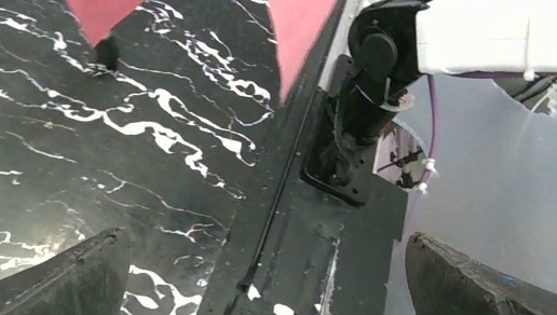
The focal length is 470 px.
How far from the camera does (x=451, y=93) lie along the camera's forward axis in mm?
632

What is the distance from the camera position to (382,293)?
0.402 meters

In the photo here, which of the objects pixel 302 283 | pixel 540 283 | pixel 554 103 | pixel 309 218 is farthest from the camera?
pixel 554 103

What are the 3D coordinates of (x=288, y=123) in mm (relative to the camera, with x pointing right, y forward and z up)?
(10, 477, 34)

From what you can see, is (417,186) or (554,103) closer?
(417,186)

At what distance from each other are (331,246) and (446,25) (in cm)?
20.4

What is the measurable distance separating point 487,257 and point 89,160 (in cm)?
40.0

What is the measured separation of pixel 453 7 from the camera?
36.5 centimetres

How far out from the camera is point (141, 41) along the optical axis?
1.491 ft

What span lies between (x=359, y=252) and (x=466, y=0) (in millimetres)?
225

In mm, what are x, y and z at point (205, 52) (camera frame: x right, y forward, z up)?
(-75, 483, 107)

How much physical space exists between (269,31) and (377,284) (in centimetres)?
30.7

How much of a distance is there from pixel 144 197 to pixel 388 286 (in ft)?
0.736

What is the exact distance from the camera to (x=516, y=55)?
0.350 metres

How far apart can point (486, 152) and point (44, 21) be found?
513 mm

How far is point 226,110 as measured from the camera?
17.72 inches

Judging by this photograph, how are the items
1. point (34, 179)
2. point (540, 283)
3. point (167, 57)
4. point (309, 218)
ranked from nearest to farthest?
point (34, 179) → point (309, 218) → point (167, 57) → point (540, 283)

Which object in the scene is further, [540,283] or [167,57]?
[540,283]

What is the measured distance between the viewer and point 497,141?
0.613 metres

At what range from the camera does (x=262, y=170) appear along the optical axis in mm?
429

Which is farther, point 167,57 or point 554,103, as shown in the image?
point 554,103

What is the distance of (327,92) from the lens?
528 millimetres

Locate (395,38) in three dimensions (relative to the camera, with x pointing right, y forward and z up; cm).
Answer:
(9.7, 39.6, 9.9)
